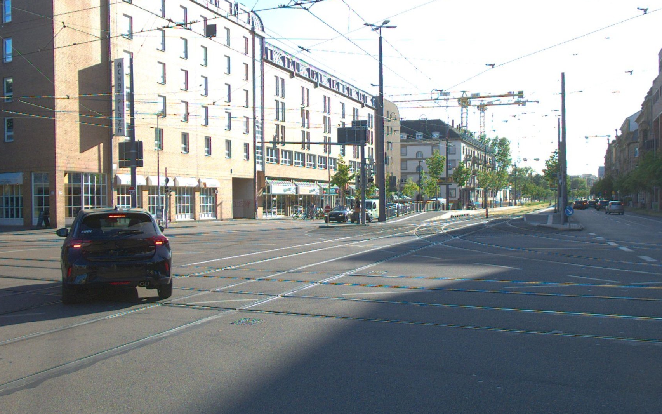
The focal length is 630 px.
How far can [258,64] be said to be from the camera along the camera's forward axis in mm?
70959

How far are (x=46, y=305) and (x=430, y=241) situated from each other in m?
15.0

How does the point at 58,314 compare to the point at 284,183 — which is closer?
the point at 58,314

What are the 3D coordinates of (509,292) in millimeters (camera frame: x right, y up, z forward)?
(2831, -1300, 9986)

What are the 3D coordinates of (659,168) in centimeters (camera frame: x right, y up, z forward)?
(3101, 347, 5942)

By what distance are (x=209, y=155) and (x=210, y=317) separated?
180 ft

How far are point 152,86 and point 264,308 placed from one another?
4805 centimetres

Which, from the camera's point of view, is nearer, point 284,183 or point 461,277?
point 461,277

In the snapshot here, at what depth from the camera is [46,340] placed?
21.7 feet

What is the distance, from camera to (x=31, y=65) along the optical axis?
146 feet

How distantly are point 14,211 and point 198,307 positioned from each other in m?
43.2

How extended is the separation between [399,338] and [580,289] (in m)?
4.93

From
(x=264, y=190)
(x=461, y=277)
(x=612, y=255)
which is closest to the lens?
(x=461, y=277)

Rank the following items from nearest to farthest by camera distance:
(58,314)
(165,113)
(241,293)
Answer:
1. (58,314)
2. (241,293)
3. (165,113)

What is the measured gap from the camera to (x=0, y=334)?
683 cm

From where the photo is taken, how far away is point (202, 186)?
60.7 meters

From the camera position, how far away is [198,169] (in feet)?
195

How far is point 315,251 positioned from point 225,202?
47606mm

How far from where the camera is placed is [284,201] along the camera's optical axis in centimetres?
7951

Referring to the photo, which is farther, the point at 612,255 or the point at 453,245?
the point at 453,245

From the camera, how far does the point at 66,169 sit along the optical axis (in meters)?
45.7

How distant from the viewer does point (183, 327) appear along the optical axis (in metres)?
7.25

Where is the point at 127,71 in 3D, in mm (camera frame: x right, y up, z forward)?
(-16296, 10342, 50151)
